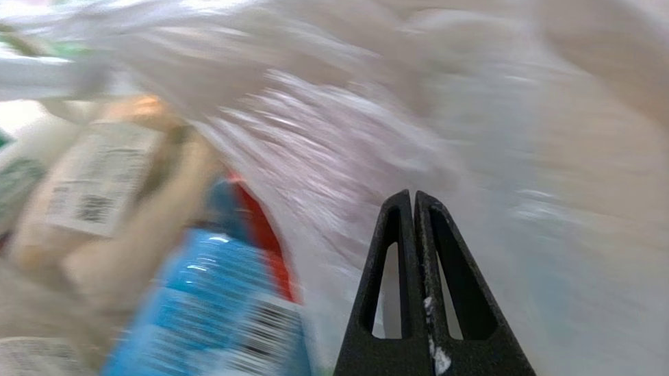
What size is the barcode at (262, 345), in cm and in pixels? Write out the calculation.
Actual size ≈ 2.6 cm
Edges: (253, 372), (278, 300)
Apparent size = √((278 - 253)² + (372 - 300)²) = 76 px
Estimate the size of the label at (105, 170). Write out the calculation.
Actual size ≈ 6.2 cm
Edges: (78, 229), (127, 123)
Apparent size = √((127 - 78)² + (229 - 123)²) = 117 px
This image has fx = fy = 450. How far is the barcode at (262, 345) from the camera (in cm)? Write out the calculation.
Depth = focal length · actual size / apparent size = 450 · 2.6 / 76 = 15.4 cm
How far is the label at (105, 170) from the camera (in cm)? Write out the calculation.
Depth = focal length · actual size / apparent size = 450 · 6.2 / 117 = 23.8 cm
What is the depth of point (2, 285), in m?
0.22
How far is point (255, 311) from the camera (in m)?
0.16
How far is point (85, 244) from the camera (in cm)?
21.8
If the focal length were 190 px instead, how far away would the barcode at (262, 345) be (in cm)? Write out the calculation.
Depth = focal length · actual size / apparent size = 190 · 2.6 / 76 = 6.5 cm
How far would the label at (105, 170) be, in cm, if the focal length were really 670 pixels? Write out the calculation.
Depth = focal length · actual size / apparent size = 670 · 6.2 / 117 = 35.5 cm
